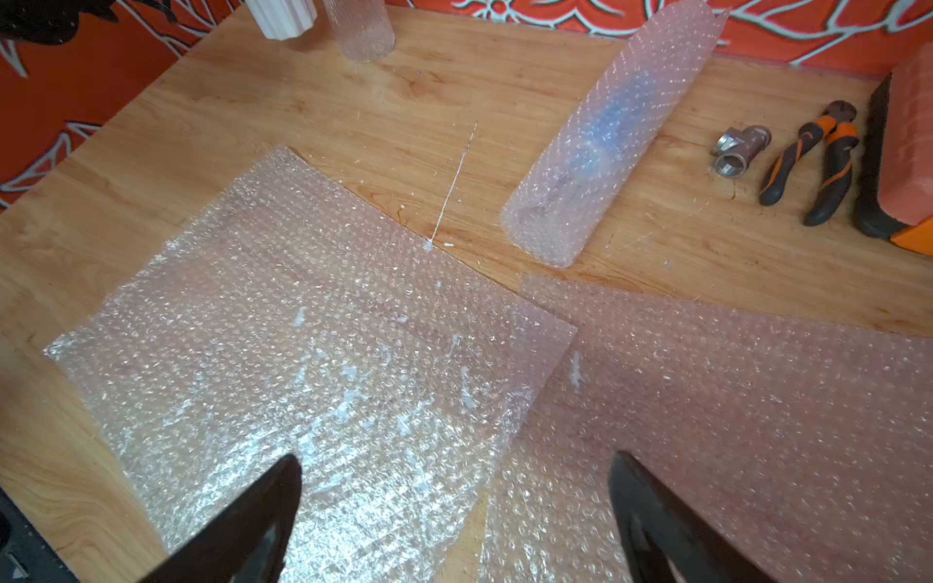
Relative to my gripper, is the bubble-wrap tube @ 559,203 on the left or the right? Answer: right
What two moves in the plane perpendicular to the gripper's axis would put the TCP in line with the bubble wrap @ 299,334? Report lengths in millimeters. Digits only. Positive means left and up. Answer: [148, -87]
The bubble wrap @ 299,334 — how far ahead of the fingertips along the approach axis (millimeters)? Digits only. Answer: 189
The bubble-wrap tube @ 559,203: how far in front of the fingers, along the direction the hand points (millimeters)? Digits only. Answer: 201
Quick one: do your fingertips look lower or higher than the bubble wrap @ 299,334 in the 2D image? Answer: lower
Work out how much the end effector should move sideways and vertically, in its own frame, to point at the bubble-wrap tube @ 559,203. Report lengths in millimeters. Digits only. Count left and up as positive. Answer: [-80, 25]
